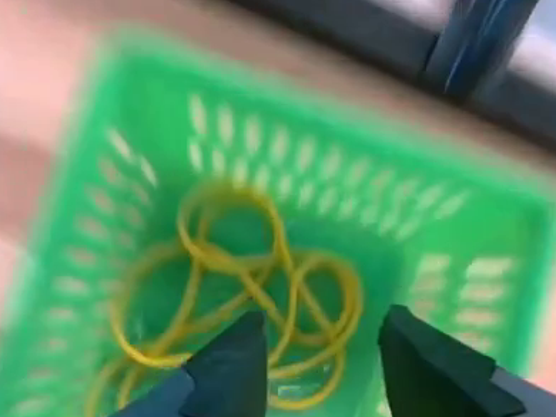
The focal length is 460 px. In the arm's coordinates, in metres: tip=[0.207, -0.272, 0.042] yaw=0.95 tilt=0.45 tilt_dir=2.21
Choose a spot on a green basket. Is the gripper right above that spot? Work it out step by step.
Green basket: pixel (79, 289)
Going straight down, the gripper lands at: (299, 312)
Error right in the picture ≈ -0.060 m
Error up in the picture ≈ 0.008 m
Picture right, in the arm's axes = (cos(yaw), sin(yaw)) = (cos(0.95), sin(0.95)) = (0.582, 0.813)
Picture up, in the arm's axes = (-sin(yaw), cos(yaw)) = (-0.813, 0.582)
Move = error right × picture right + error up × picture up = -0.060 × (0.582, 0.813) + 0.008 × (-0.813, 0.582) = (-0.041, -0.044) m
New position = tip + move = (0.207, -0.272) + (-0.041, -0.044) = (0.166, -0.316) m
Distance to move = √((-0.041)² + (-0.044)²) = 0.060 m
Lined up (within 0.02 m)? 0.060 ≥ 0.02, so no
